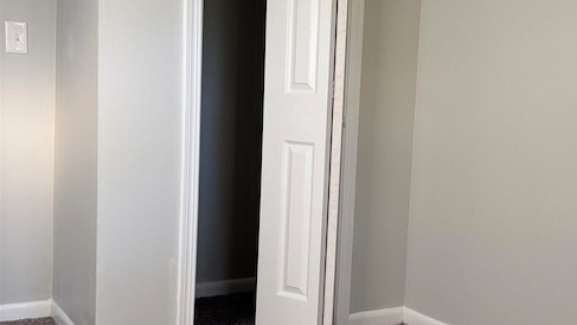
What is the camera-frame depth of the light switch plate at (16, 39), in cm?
322.9
